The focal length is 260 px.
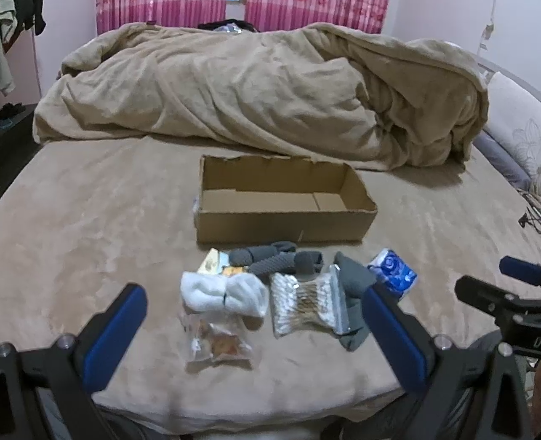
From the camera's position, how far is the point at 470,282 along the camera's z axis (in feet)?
0.44

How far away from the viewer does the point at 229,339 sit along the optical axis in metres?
0.24

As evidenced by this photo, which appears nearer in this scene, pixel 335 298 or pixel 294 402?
pixel 294 402

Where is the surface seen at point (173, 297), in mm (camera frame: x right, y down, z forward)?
(-116, 94, 286)

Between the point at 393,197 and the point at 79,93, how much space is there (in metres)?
0.77

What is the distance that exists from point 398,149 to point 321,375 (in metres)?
0.56

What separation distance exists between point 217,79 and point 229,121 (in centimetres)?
9.8

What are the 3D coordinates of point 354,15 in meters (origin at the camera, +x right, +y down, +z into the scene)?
(0.956, -2.188, 2.038)

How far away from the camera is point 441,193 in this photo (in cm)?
58.3

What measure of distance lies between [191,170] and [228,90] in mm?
183

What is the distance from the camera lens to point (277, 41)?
2.031 ft

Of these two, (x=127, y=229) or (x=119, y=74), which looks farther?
(x=119, y=74)

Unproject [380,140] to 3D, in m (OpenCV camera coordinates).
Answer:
(0.269, -0.189, 0.566)

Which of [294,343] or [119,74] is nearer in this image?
[294,343]

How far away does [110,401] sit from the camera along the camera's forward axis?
0.19 m

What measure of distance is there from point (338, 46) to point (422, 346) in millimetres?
673

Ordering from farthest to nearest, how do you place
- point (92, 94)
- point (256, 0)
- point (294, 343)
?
point (256, 0) → point (92, 94) → point (294, 343)

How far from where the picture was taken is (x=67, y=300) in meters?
0.24

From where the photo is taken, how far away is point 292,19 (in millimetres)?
2079

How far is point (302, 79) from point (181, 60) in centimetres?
27.6

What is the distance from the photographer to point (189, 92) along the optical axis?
1.541ft

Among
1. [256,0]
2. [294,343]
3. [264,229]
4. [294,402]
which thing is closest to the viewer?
[294,402]

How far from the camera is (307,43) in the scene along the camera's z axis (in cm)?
58.6
